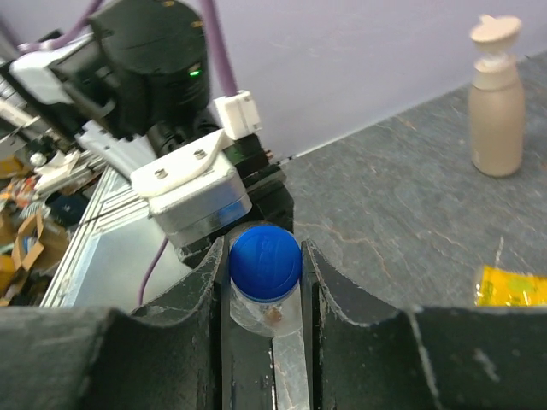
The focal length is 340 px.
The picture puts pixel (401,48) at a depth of 66.5 centimetres.
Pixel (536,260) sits 39.1 centimetres from the camera.
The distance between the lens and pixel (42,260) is 230.4 centimetres.
